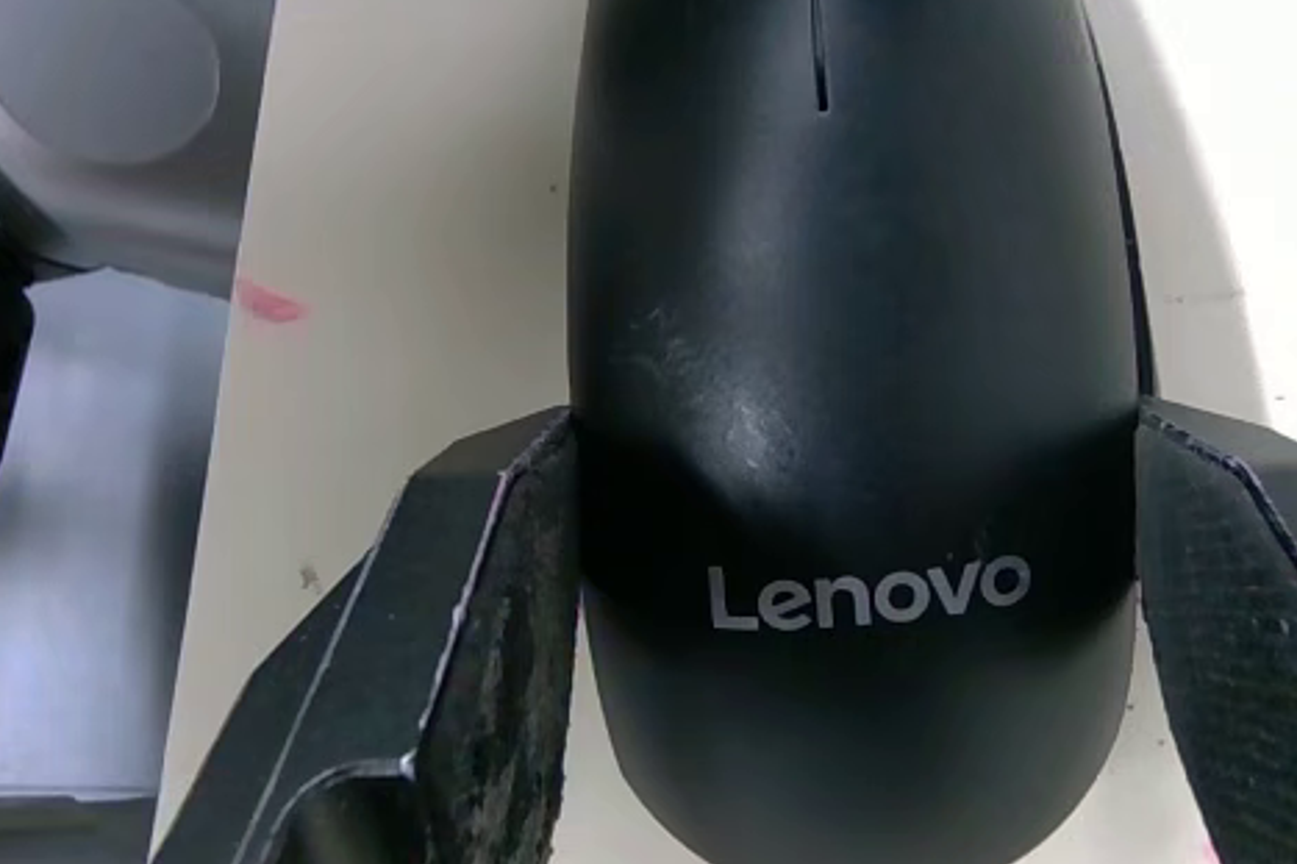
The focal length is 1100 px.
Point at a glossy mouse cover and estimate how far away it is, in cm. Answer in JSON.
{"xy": [856, 318], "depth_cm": 8.9}
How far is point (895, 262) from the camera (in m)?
0.090
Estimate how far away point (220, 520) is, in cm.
13.6
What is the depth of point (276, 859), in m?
0.053
